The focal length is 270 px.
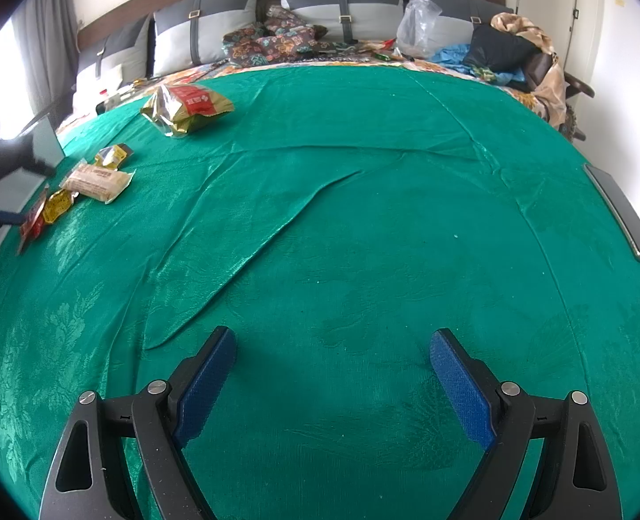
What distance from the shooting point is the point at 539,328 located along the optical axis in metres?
0.114

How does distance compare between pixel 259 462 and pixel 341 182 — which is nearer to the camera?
pixel 259 462

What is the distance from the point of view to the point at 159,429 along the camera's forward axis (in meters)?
0.052

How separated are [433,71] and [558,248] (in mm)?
895

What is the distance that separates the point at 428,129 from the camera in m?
0.251

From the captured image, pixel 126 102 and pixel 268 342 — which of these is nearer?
pixel 268 342

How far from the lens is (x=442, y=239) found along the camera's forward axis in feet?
0.514

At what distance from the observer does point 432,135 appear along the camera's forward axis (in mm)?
242

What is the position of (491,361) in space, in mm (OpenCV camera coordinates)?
(83, 50, 109)

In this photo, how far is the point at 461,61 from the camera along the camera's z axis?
810mm

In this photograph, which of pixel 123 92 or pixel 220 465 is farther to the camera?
pixel 123 92

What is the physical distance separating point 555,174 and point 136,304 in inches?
15.70

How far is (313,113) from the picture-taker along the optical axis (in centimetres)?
27.5

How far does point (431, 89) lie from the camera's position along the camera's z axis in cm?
35.4

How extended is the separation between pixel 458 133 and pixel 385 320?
239 millimetres

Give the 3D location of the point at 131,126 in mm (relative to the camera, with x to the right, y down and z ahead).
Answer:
(-315, -220, 334)

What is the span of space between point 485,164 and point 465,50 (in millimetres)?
1132

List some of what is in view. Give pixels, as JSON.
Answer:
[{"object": "snacks", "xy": [98, 179]}]
